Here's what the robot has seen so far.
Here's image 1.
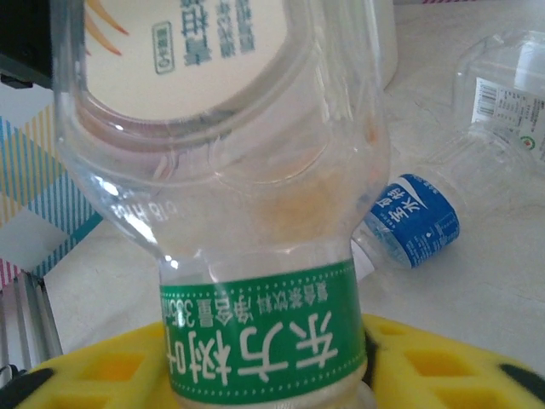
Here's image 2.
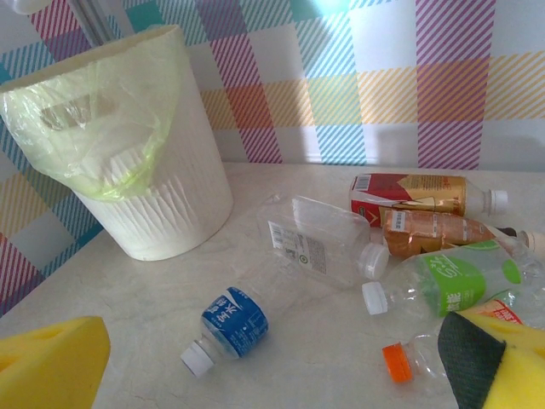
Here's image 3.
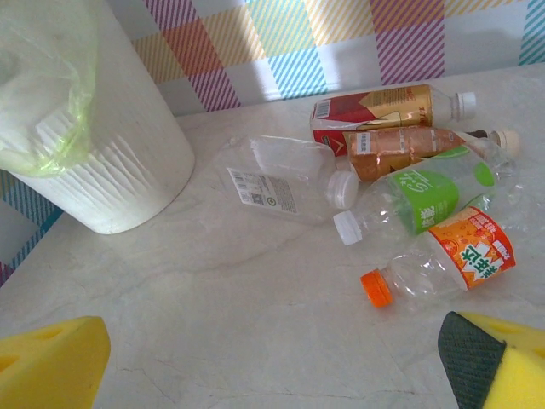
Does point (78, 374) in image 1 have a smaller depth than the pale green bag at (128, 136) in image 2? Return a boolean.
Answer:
true
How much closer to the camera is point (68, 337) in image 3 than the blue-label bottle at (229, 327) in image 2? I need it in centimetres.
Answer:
26.1 centimetres
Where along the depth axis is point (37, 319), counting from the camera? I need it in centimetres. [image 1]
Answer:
46.2 centimetres
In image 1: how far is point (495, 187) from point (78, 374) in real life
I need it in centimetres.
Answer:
32.6 centimetres
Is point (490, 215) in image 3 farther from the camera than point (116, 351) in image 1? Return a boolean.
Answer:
true
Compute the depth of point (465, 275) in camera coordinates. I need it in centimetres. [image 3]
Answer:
25.1 centimetres
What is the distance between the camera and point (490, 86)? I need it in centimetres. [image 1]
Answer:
26.2 centimetres
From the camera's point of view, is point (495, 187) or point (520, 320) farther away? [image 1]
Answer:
point (495, 187)
